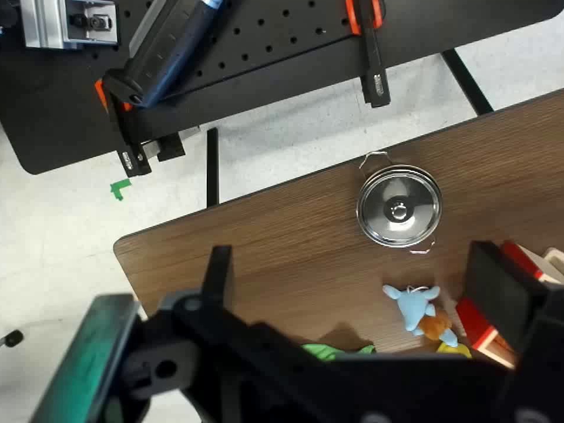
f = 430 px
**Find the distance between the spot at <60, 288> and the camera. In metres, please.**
1.531

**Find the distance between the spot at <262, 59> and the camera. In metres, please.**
0.433

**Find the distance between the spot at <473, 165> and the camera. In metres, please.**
0.506

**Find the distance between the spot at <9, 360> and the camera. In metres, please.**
1.667

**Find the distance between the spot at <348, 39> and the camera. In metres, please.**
0.423

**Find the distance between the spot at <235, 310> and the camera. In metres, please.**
0.639

